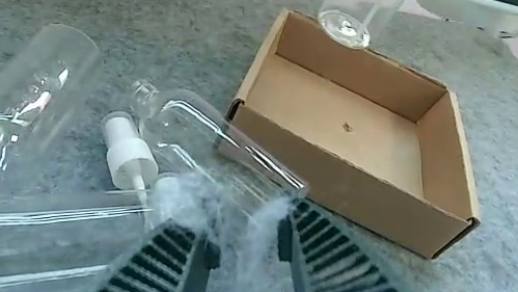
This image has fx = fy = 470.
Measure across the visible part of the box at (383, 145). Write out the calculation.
Physical size ~ 15.3 cm
Edge pixels: (245, 76), (475, 191)
Size in the image = sqrt((475 - 245)**2 + (191 - 76)**2) = 257 px
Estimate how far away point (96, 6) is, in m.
0.355
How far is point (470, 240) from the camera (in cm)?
31.7
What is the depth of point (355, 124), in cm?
37.0
